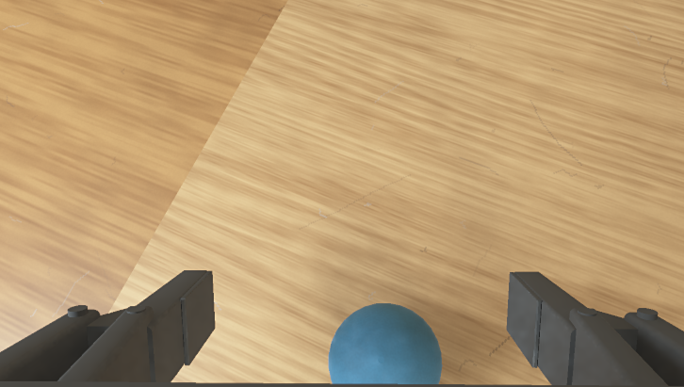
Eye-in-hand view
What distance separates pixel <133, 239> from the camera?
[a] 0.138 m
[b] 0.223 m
[b]
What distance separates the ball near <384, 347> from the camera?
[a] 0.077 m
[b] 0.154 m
[b]
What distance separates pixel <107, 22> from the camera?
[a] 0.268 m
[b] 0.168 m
[a]
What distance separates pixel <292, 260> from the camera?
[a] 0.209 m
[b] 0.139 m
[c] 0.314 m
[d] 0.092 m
[a]
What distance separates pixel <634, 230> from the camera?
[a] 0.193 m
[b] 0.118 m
[a]
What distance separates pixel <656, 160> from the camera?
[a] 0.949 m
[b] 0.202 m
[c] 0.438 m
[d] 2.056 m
[b]
